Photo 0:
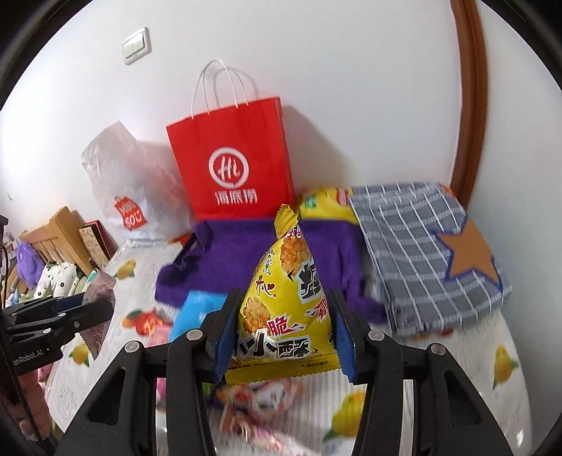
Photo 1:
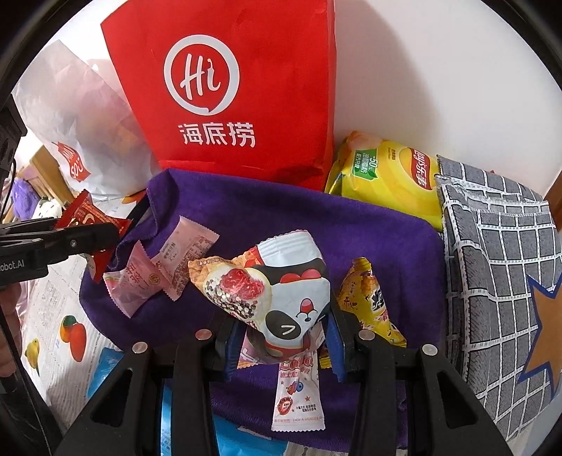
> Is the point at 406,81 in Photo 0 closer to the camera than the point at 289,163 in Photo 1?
No
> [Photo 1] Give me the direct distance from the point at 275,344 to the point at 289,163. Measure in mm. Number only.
162
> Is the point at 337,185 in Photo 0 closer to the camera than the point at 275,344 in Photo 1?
No
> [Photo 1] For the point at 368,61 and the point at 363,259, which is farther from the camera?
point at 368,61
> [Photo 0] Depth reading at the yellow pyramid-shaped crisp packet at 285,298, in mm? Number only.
86
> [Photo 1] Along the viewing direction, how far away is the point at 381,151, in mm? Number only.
221
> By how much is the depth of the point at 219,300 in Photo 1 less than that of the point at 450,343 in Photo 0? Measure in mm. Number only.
136
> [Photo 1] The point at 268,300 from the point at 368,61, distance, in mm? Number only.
270
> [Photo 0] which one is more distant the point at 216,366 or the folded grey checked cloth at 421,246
folded grey checked cloth at 421,246
